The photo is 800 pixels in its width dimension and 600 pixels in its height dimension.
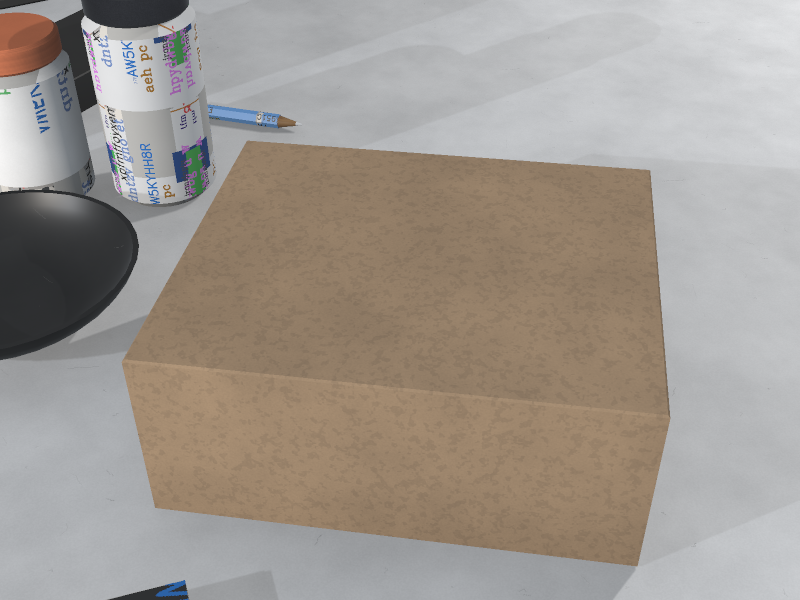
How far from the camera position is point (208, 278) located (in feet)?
1.34

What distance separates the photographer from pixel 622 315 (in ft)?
1.28

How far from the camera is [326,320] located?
38.8 centimetres

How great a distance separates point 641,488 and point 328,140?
0.38 meters

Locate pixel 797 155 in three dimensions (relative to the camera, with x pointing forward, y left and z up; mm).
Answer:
(652, -258, 94)

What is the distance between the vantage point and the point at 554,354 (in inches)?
14.62

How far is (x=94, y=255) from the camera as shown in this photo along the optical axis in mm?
548

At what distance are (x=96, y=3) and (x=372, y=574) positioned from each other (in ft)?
1.09

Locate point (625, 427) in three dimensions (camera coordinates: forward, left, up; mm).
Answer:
(351, -79, -45)

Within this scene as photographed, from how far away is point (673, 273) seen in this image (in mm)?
550

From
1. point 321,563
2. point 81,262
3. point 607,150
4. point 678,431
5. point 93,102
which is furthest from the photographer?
point 93,102

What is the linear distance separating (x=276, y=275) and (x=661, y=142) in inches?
13.86

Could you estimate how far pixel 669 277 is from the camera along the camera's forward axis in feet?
1.79

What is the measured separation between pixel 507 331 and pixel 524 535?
0.08 meters

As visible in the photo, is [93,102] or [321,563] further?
[93,102]

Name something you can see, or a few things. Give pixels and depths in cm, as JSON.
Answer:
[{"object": "box", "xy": [413, 352], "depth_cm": 37.3}]

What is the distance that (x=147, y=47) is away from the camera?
53.9 centimetres

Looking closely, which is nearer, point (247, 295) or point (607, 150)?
point (247, 295)
